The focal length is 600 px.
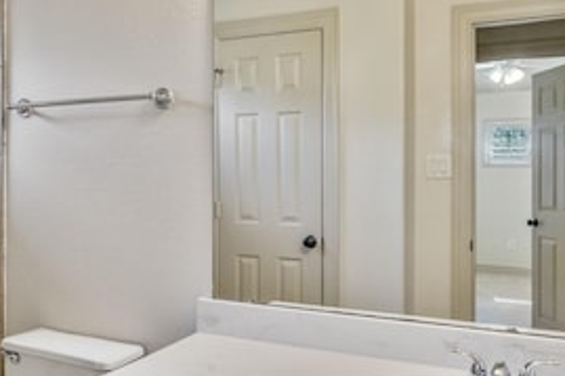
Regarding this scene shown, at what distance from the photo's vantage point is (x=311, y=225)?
1.72 metres

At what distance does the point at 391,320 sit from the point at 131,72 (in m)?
1.11

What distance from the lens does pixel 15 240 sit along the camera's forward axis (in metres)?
2.12

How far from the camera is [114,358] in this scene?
5.85ft

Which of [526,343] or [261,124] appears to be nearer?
[526,343]

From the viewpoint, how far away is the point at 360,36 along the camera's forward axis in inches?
64.9

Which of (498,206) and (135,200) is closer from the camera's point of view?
(498,206)

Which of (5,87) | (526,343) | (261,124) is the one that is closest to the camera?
(526,343)

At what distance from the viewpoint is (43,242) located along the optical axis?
207 cm

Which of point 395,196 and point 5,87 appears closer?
point 395,196

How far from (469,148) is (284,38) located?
585 millimetres

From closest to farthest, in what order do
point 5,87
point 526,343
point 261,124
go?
point 526,343 < point 261,124 < point 5,87

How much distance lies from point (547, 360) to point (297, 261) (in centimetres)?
65

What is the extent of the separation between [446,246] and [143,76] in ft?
3.44

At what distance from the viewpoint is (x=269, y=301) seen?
177 cm

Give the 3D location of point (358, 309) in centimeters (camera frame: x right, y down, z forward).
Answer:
(19, 33, 167)

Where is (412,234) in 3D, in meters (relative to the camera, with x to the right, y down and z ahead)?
(0.33, 0.12, 1.63)

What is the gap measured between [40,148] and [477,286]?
1489 millimetres

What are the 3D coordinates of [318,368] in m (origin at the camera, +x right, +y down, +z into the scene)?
(0.08, 0.44, 1.51)

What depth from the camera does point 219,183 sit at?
1.81 meters

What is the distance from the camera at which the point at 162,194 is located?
6.22ft

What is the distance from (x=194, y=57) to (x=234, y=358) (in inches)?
35.5

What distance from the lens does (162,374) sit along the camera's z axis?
4.63 feet
